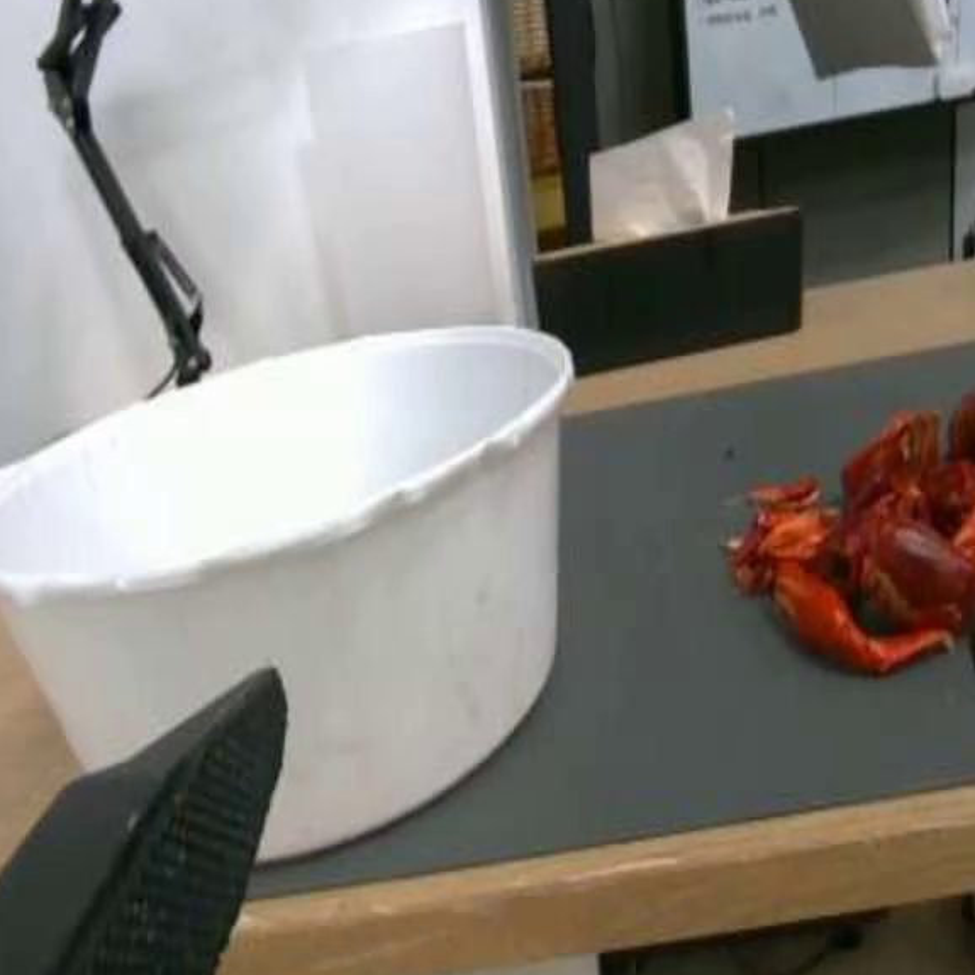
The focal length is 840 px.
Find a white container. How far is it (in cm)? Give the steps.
Pixel: (370, 575)
Opposite edges: (48, 696), (557, 502)
Size in the image = √((557 − 48)² + (696 − 502)²) = 545 px
Real size ≈ 17.9 cm
Depth = focal length × real size / size in the image = 840 × 17.9 / 545 = 27.6 cm
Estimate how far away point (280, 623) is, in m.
0.250
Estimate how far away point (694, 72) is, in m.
2.388
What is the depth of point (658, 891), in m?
0.266
